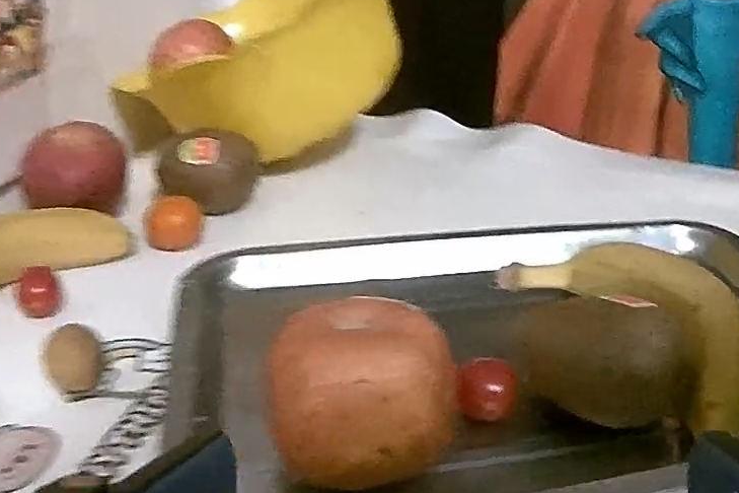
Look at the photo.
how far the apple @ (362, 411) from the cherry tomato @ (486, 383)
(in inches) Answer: I get 3 in.
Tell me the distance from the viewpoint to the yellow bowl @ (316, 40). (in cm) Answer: 45 cm.
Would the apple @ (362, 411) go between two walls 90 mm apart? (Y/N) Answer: Y.
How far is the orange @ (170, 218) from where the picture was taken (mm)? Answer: Roughly 393 mm.
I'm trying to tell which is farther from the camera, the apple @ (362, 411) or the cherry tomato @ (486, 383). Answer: The cherry tomato sits farther back.
